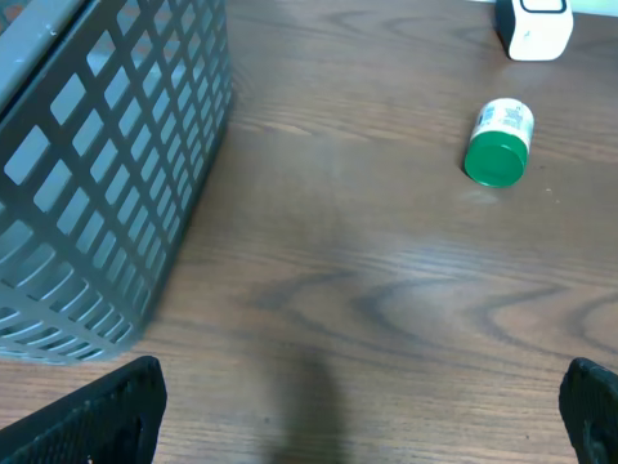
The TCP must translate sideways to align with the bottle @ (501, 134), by 15.2 centimetres right.
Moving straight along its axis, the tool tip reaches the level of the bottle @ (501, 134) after 38.1 centimetres.
